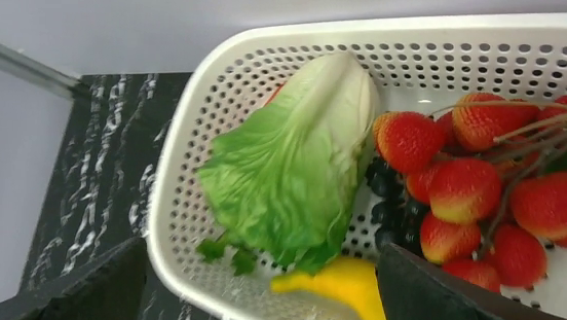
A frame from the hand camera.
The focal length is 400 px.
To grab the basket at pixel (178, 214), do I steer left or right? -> left
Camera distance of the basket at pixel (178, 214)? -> around 38.3 cm
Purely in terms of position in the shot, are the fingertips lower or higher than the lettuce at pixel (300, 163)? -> lower
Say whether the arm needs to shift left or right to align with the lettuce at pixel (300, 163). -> right
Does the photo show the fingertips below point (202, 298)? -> no
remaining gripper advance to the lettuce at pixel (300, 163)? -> around 12.1 cm
